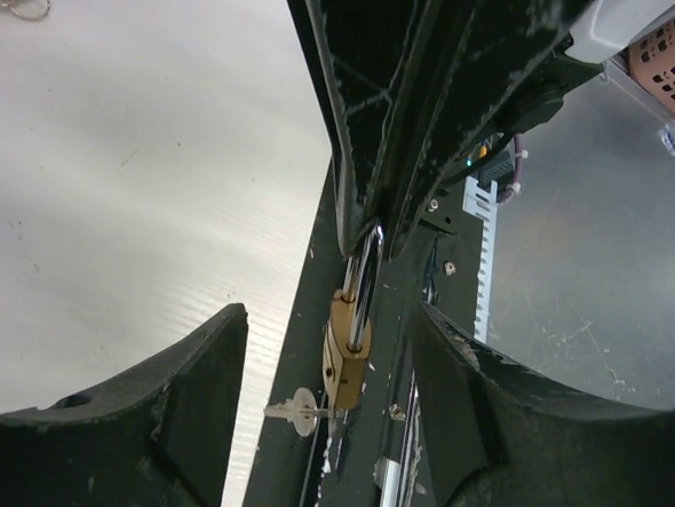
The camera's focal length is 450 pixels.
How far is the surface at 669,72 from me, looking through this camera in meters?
0.614
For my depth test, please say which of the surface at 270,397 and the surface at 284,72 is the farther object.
surface at 284,72
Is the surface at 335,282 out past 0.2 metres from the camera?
Yep
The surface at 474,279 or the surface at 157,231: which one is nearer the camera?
surface at 157,231
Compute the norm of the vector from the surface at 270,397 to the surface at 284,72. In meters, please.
0.245
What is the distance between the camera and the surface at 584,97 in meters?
0.568
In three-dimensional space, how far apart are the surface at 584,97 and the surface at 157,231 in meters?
0.551
